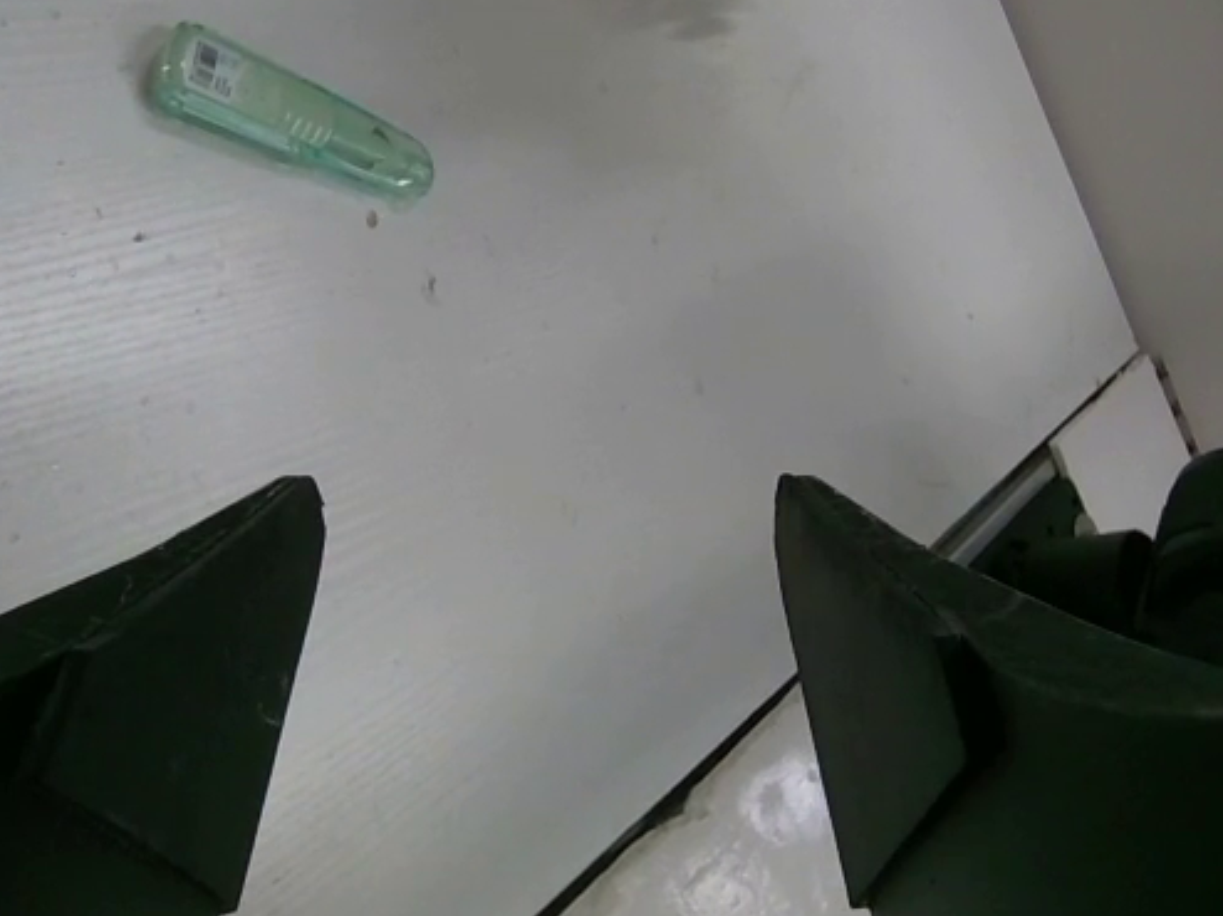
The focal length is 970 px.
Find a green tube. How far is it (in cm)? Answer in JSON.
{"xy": [211, 80], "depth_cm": 26.0}
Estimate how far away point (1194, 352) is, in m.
0.675
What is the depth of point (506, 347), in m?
0.320
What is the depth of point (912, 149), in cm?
53.9
